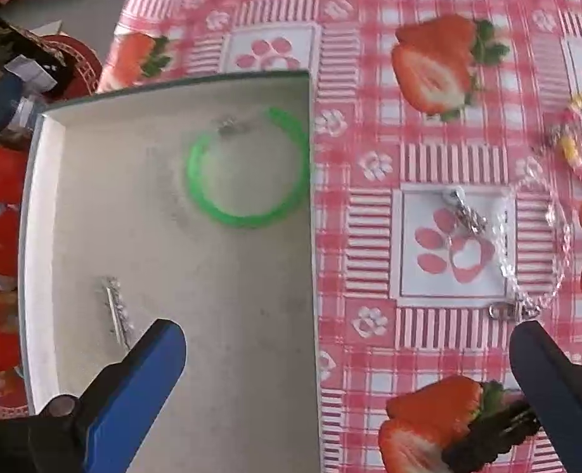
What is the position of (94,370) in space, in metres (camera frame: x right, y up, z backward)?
(-0.146, -0.098, -0.249)

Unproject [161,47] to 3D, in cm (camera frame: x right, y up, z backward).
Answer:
(-11.4, 15.4, -28.9)

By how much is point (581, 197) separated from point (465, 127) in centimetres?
9.1

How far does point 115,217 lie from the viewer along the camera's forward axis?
0.259 metres

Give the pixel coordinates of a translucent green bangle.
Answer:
(248,168)

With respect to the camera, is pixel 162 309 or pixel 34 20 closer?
pixel 162 309

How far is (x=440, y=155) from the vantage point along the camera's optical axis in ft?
0.737

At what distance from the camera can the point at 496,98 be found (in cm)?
21.9

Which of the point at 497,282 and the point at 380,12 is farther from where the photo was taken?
the point at 380,12

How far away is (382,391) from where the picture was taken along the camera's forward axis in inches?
8.58

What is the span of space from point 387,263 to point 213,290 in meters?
0.108

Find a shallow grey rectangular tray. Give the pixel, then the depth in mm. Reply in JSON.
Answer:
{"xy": [291, 411], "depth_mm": 222}

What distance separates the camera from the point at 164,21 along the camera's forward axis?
293 mm

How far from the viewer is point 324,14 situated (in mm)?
256

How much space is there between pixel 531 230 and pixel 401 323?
0.099 meters

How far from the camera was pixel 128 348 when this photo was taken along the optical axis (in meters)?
0.242

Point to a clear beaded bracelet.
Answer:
(534, 247)

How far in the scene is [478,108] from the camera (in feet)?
0.727

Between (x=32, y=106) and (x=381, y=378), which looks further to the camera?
(x=32, y=106)

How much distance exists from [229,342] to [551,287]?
0.201m
